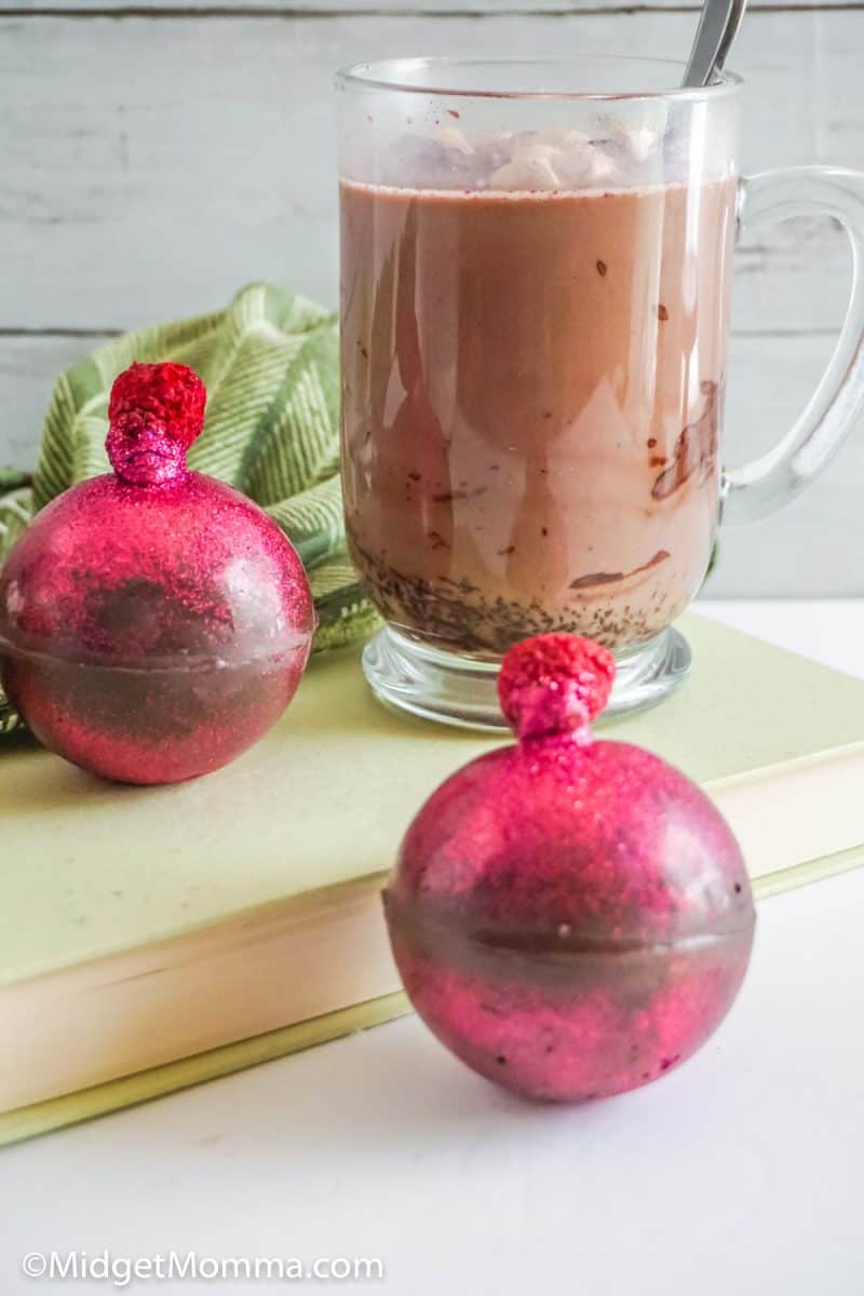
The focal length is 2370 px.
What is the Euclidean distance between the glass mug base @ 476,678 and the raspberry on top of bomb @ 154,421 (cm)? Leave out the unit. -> 9.4
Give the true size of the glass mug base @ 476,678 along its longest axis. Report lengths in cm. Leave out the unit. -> 6.4
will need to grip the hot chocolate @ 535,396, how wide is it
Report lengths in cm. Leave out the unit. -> 7.0
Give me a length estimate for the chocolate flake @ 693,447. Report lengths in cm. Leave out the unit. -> 2.4
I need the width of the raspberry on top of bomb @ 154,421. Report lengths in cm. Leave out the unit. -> 1.6
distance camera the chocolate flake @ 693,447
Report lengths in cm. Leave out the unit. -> 45.5
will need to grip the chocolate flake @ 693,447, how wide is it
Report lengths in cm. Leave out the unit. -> 0.8
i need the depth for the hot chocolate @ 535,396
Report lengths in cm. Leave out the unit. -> 43.5
